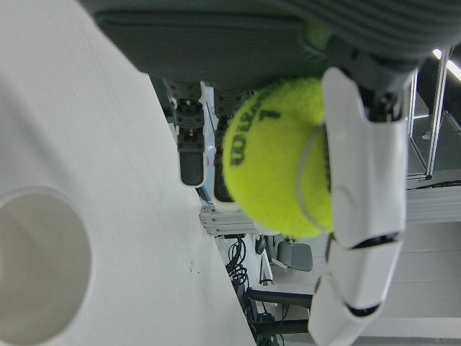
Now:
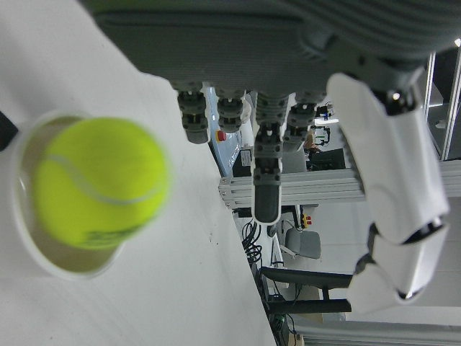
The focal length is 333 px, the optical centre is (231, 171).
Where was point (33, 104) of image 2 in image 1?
[1, 163]
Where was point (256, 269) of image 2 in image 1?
[242, 291]
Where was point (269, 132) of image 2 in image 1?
moved
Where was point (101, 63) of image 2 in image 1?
[73, 112]
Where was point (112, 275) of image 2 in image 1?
[85, 321]
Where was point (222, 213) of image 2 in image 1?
[204, 241]
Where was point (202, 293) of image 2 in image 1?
[182, 325]
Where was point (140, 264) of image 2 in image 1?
[114, 305]
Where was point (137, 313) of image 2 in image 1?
out of view
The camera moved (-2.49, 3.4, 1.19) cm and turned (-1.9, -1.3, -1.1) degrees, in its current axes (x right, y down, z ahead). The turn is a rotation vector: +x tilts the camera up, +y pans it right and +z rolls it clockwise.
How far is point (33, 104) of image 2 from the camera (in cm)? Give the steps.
In image 1: (1, 163)
Lens distortion: small
With the camera's turn undone = (1, 163) rotated by (1.9, 1.3, 1.1) degrees = (12, 148)
Disparity in y = 148 - 104 = 44 px
Pixels from centre = 148 - 171 = -23 px
Depth = (focal length × move down - pixels from centre × move ahead) / disparity = (333 × 3.4 - (-23) × 1.19) / 44 = (1132.2 - (-27.37)) / 44 = 1159.57 / 44 = 26.4 cm
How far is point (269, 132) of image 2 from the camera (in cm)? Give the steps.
In image 1: it moved, so can't triangulate
Depth ≈ 20.7 cm
